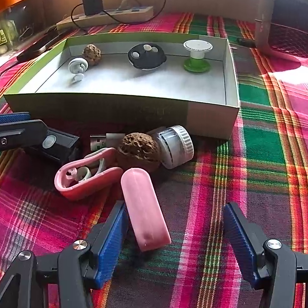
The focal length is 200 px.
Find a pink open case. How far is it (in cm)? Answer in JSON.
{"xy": [85, 176], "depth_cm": 12.6}
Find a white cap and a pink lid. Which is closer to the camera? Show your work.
White cap: at (176, 145), depth ≈ 12.8 cm
Pink lid: at (145, 209), depth ≈ 10.4 cm
Comparison: 10.4 < 12.8
Answer: pink lid
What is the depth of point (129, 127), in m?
0.168
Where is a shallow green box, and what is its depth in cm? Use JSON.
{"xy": [99, 107], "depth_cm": 15.3}
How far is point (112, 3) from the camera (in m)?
0.435
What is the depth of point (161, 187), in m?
0.137
